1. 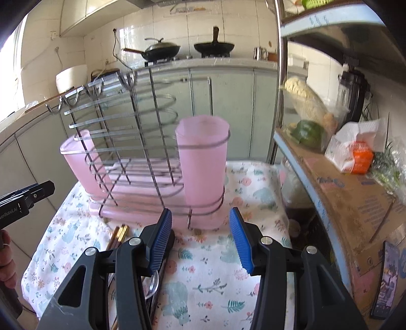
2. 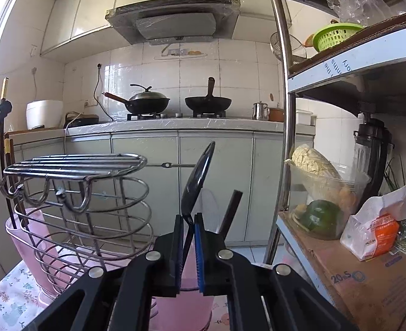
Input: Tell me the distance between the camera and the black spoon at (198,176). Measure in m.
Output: 0.132
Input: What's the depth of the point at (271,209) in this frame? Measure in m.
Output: 1.047
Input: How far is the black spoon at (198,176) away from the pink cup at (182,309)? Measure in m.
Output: 0.113
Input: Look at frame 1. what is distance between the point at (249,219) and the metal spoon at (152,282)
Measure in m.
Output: 0.184
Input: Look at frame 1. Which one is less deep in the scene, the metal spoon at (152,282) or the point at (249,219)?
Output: metal spoon at (152,282)
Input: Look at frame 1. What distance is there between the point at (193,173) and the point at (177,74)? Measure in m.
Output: 0.913
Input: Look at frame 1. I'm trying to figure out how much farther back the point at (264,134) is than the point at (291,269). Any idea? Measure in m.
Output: 0.991
